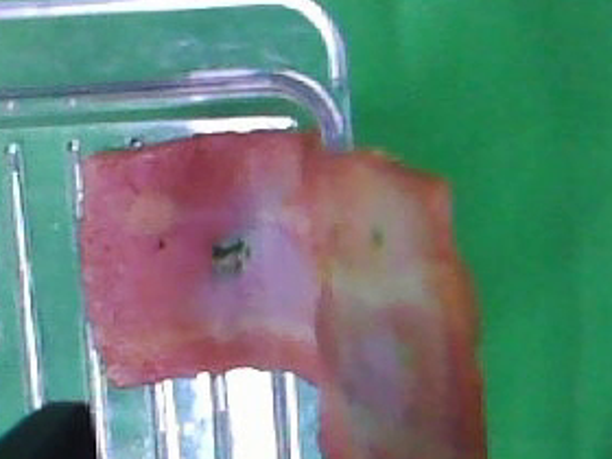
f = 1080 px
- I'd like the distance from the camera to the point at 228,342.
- 196 mm
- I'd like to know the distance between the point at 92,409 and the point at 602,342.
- 93 mm
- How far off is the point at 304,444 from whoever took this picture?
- 199 mm
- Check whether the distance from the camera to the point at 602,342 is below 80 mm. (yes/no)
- no
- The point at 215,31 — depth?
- 190 mm
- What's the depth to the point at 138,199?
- 192 mm
